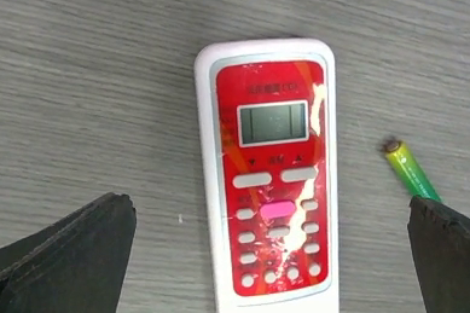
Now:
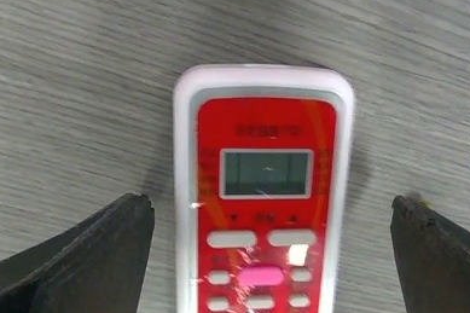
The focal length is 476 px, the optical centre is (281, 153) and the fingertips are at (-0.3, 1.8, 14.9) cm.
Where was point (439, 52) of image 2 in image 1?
[393, 19]
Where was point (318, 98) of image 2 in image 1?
[307, 59]
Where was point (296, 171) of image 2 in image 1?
[296, 118]
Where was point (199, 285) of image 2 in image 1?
[230, 222]
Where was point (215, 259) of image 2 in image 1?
[240, 198]
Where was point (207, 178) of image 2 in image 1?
[228, 131]
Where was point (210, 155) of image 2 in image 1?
[229, 112]
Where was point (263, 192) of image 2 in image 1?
[272, 138]
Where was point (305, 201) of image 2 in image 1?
[305, 143]
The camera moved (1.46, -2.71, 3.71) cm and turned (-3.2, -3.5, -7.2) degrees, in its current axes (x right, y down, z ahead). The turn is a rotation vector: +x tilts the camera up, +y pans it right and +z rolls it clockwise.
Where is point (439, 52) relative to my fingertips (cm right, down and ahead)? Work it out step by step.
Same point in image 1: (393, 19)
Lens distortion: small
With the camera's turn undone = (393, 19) rotated by (3.2, 3.5, 7.2) degrees = (445, 5)
Shift in y = 5 - 52 = -47 px
Pixels from centre = 5 - 153 = -148 px
Depth = (focal length · move down - pixels from centre · move ahead) / shift = (476 · (-2.71) - (-148) · 3.71) / (-47) = (-1289.96 - (-549.08)) / (-47) = -740.88 / (-47) = 15.8 cm
Right of the camera = (x - centre x) · depth / focal length = (439 - 281) · 15.8 / 476 = 5.2 cm
Down from the camera = (y - centre y) · depth / focal length = (52 - 153) · 15.8 / 476 = -3.4 cm
From the fingertips = (right, down, depth) - fingertips = (5.2, -3.4, 15.8) - (-0.3, 1.8, 14.9) = (5.5, -5.2, 0.9) cm
Between the fingers? no
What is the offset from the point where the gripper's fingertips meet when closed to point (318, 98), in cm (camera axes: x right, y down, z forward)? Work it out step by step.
Same point in image 1: (307, 59)
Lens distortion: small
With the camera's turn undone = (307, 59) rotated by (3.2, 3.5, 7.2) degrees = (350, 36)
Shift in y = 36 - 98 = -62 px
Pixels from centre = 36 - 153 = -117 px
Depth = (focal length · move down - pixels from centre · move ahead) / shift = (476 · (-2.71) - (-117) · 3.71) / (-62) = (-1289.96 - (-434.07)) / (-62) = -855.89 / (-62) = 13.8 cm
Right of the camera = (x - centre x) · depth / focal length = (318 - 281) · 13.8 / 476 = 1.1 cm
Down from the camera = (y - centre y) · depth / focal length = (98 - 153) · 13.8 / 476 = -1.6 cm
From the fingertips = (right, down, depth) - fingertips = (1.1, -1.6, 13.8) - (-0.3, 1.8, 14.9) = (1.4, -3.4, -1.1) cm
Between the fingers? no
